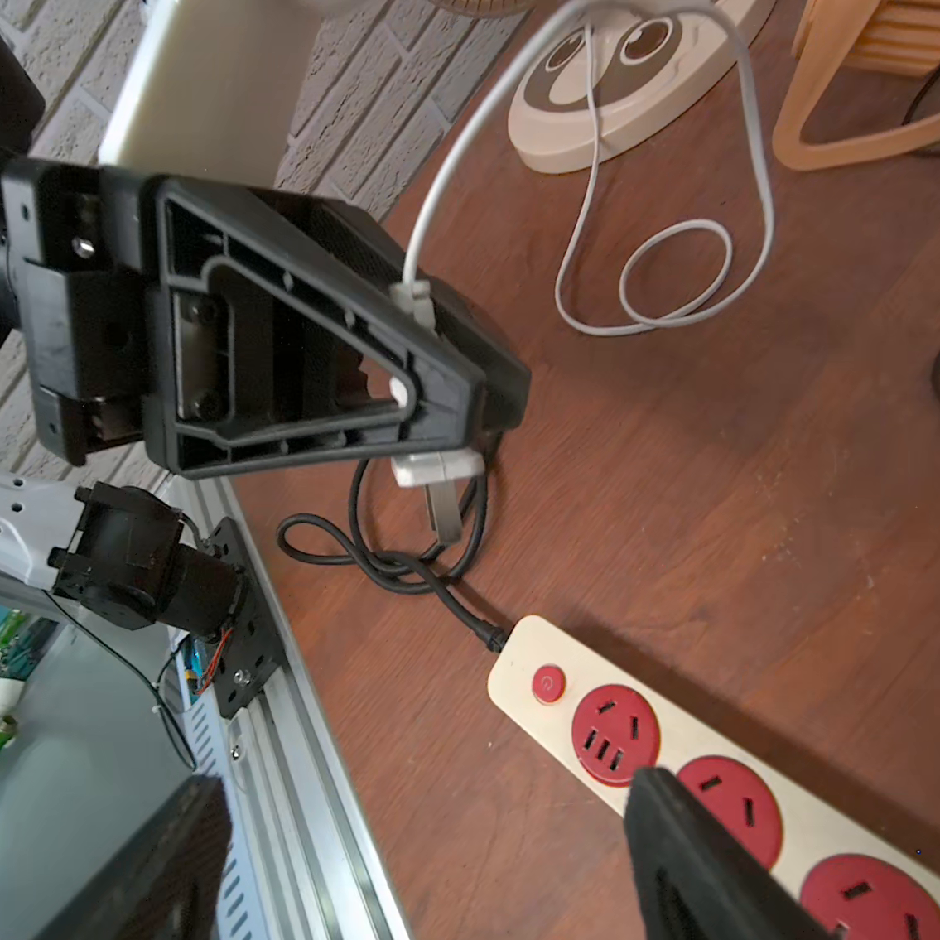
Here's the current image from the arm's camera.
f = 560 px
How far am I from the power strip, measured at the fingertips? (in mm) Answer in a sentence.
From the fingertips, the distance to the power strip comes to 156 millimetres.
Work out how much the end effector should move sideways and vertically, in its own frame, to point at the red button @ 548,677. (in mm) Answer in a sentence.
To center the red button @ 548,677 on the tool axis, the gripper moves 50 millimetres right and 95 millimetres down.
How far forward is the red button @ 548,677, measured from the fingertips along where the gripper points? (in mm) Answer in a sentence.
In the gripper's forward direction, the gap from the tips to the red button @ 548,677 measures 127 millimetres.
